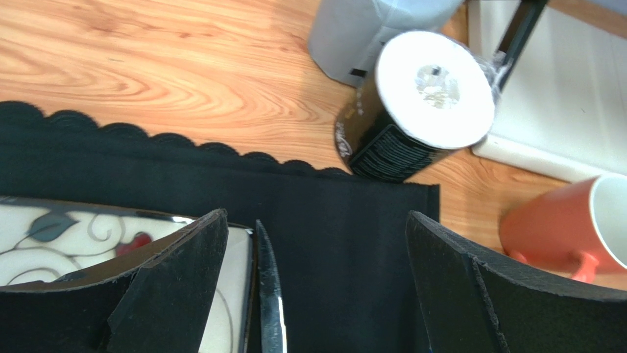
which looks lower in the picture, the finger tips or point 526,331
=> In the picture, point 526,331 appears lower than the finger tips.
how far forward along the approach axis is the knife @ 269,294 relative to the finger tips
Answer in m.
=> 0.009 m along the approach axis.
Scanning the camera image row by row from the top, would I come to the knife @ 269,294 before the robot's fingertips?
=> No.
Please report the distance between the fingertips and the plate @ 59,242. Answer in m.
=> Looks like 0.185 m.
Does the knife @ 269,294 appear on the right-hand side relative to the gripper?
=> No.
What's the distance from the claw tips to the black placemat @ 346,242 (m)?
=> Distance is 0.134 m.
